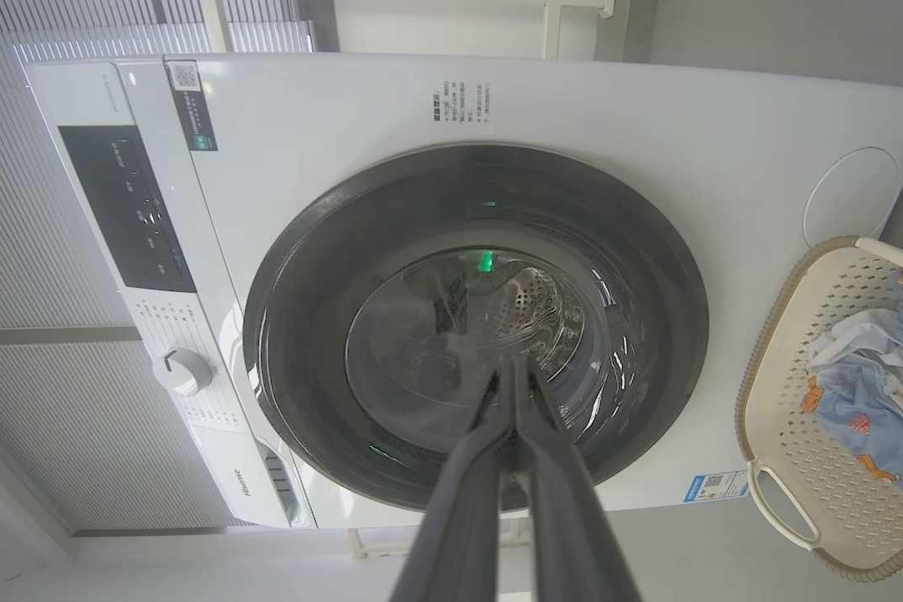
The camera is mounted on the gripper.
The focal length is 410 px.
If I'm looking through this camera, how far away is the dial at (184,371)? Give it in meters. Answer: 0.433 meters.
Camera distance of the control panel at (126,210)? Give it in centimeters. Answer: 36.0 centimeters.
